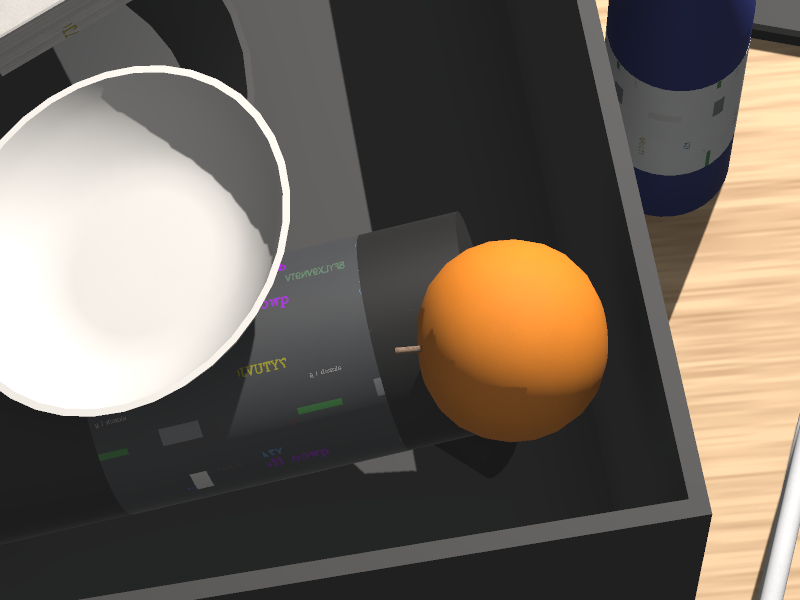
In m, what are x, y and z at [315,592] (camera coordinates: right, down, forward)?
(-0.030, 0.103, 1.128)

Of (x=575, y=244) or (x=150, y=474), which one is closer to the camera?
(x=150, y=474)

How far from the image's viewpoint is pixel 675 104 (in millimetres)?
1327

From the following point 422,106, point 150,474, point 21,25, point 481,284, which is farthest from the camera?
point 422,106

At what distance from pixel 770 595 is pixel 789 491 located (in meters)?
0.04

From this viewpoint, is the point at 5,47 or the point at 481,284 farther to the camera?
the point at 5,47

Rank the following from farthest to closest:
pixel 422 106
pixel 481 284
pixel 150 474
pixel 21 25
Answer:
pixel 422 106
pixel 21 25
pixel 150 474
pixel 481 284

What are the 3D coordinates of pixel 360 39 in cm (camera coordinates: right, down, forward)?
(-1.8, -11.9, 145.8)

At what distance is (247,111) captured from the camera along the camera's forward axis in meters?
1.23

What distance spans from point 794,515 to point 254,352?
216mm

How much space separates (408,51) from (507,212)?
9.3 centimetres

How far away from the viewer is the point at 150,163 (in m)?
1.27

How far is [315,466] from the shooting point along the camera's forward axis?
1.26m

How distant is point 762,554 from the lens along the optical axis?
4.437 ft

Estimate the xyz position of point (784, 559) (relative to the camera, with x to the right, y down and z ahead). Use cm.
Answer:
(14.4, 9.7, 119.8)

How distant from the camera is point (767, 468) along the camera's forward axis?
4.491 ft

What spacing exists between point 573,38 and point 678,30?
0.06 m

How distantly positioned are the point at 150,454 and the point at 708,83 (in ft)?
0.91

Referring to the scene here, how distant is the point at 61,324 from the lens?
1.25m

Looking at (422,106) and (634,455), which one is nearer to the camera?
(634,455)

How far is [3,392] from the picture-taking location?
48.09 inches

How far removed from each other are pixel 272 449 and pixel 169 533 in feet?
0.42

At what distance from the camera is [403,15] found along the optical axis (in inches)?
57.61
